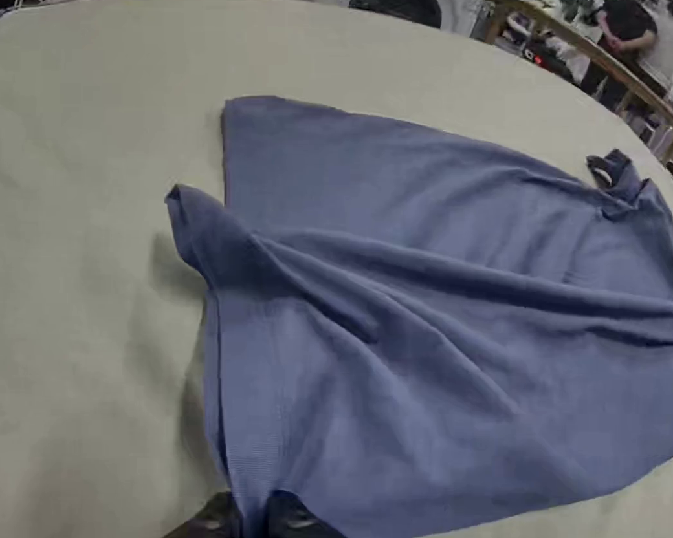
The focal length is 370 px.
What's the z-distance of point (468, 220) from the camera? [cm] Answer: Point (468, 220) sits about 25.0 cm away.
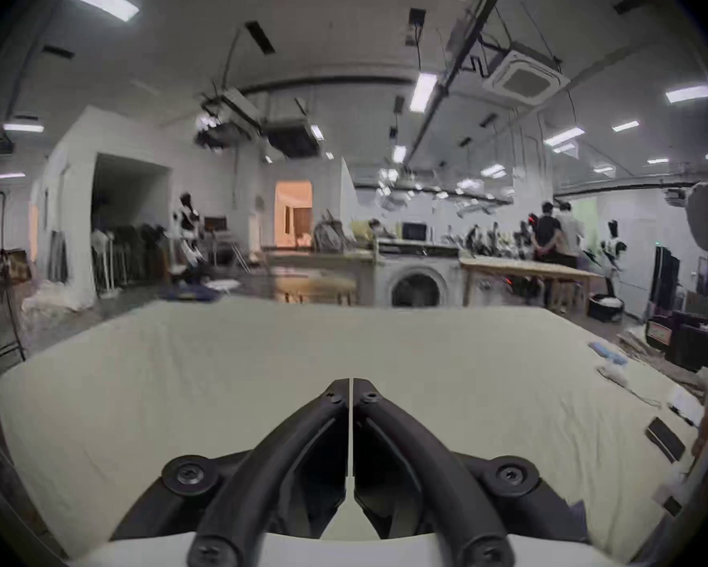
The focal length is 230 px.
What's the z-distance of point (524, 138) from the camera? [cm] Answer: Point (524, 138) sits about 463.1 cm away.
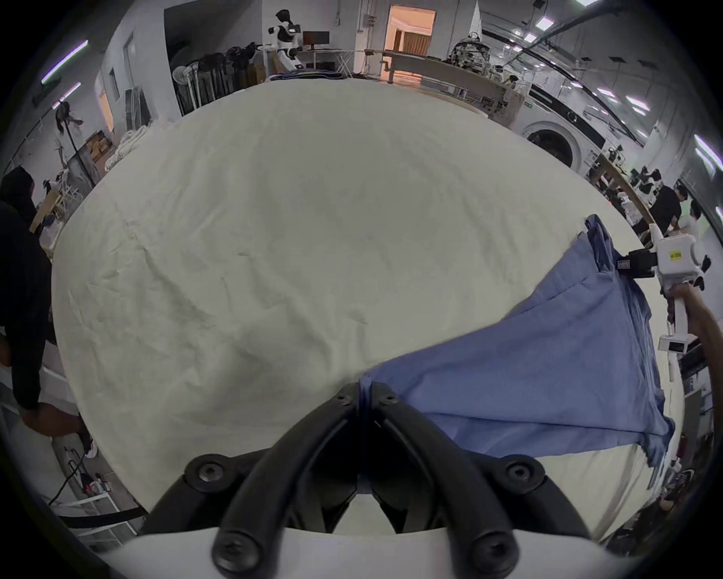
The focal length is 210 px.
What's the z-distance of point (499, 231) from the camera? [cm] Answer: Point (499, 231) sits about 19.9 cm away.
